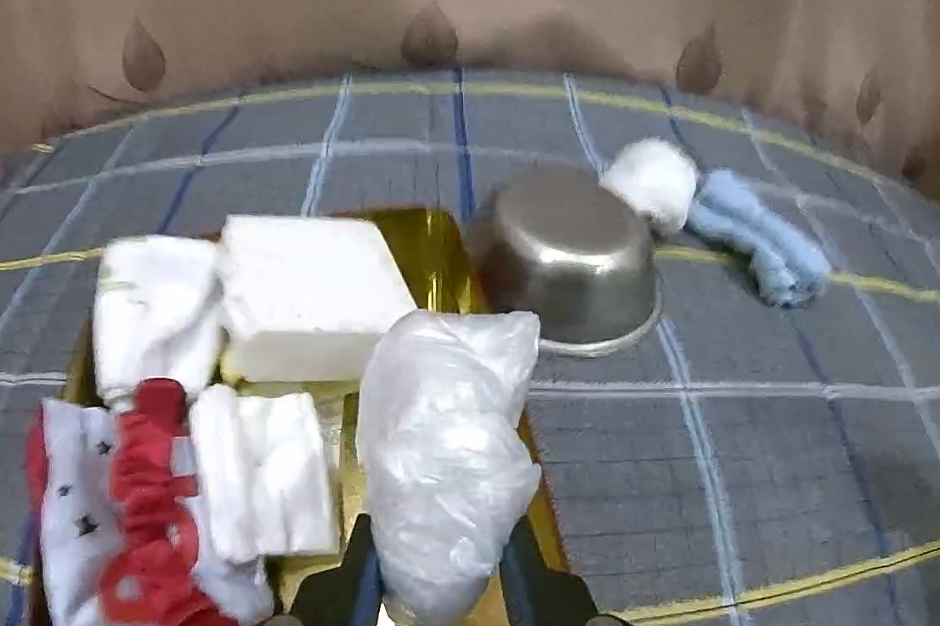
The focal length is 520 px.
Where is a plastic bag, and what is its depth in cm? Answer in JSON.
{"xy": [447, 449], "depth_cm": 11.0}
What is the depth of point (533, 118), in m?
0.400
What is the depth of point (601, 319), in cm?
25.3
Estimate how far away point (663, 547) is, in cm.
19.4
